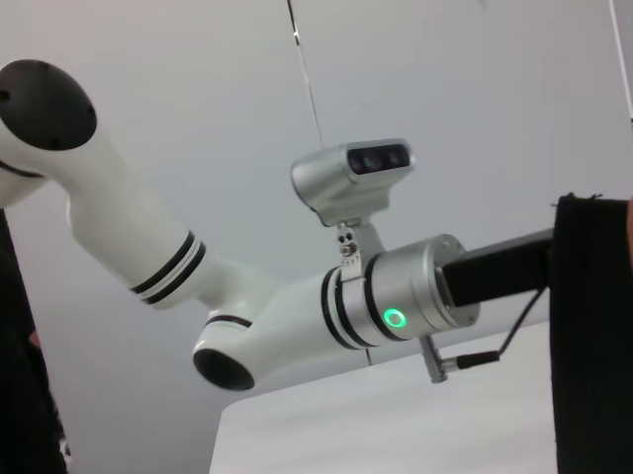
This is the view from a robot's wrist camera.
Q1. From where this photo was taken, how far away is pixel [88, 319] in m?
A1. 0.790

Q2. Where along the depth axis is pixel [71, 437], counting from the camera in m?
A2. 0.812

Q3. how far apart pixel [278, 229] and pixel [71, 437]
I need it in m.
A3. 0.394

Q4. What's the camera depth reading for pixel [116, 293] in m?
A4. 0.788

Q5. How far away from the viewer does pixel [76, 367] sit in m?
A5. 0.799

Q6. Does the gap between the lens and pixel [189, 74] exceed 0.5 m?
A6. yes

